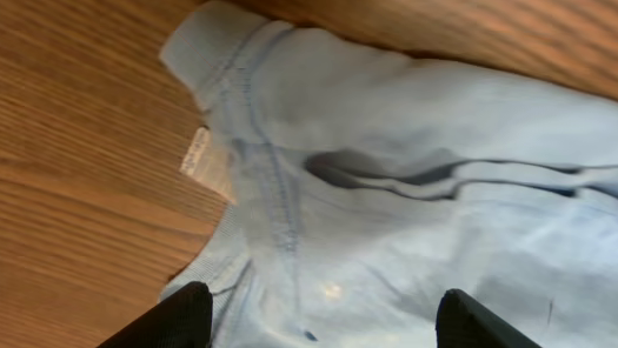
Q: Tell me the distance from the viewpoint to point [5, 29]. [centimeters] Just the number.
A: 14.4
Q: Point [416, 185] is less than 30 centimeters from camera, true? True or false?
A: true
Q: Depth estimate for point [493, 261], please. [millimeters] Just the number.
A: 178
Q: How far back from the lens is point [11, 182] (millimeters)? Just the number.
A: 186
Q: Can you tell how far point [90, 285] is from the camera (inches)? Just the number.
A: 8.8
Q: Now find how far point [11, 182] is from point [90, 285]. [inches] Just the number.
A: 2.8
